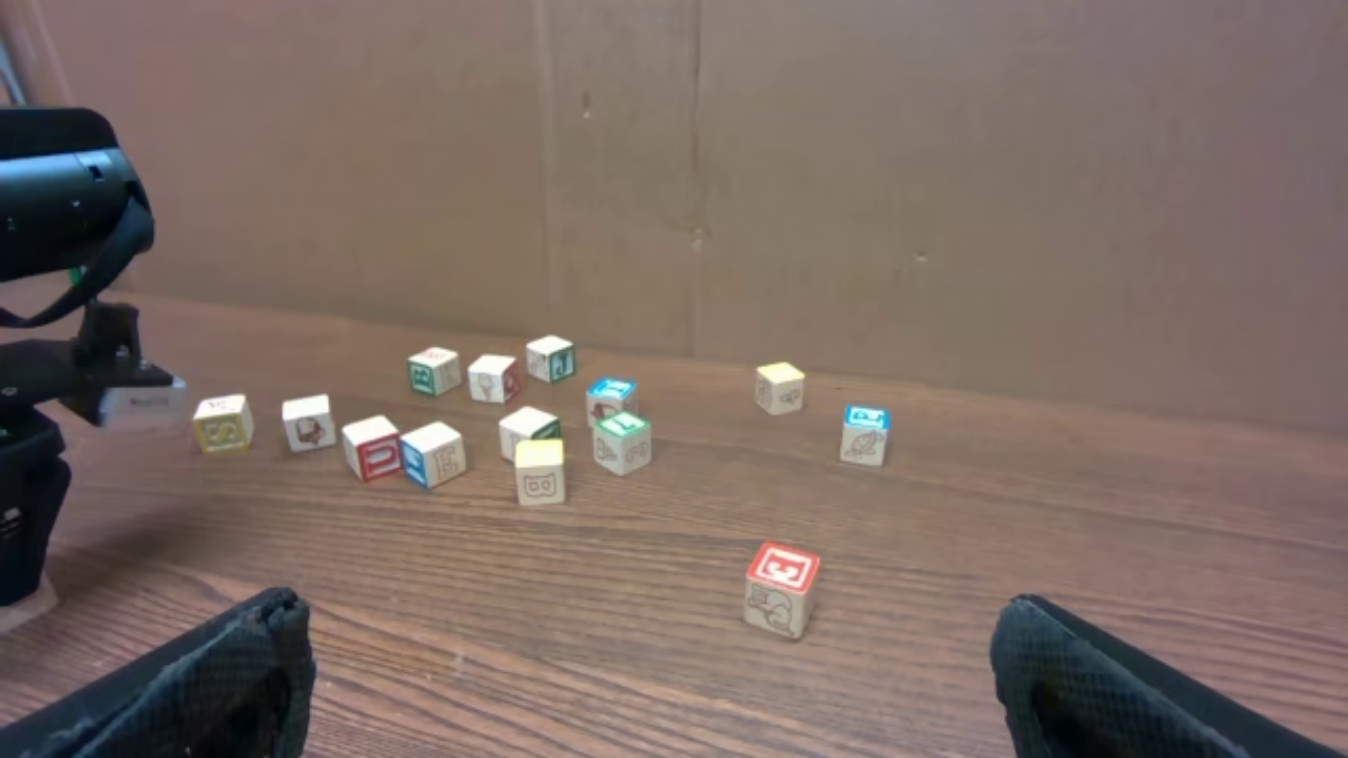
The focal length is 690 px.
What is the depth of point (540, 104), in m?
0.606
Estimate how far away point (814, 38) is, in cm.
52.0
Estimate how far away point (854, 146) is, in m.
0.543
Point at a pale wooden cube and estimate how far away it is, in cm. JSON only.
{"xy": [784, 569], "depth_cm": 33.5}
